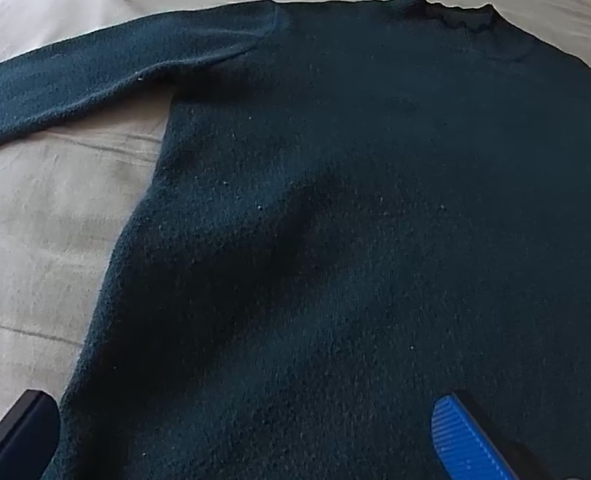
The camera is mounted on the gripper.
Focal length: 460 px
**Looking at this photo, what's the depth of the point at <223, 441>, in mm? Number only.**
164

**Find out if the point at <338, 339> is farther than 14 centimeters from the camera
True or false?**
true

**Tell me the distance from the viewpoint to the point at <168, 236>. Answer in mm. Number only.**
218

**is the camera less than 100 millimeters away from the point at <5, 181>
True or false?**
false

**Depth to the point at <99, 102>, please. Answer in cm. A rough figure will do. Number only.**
28

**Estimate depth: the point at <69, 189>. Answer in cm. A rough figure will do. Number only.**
24

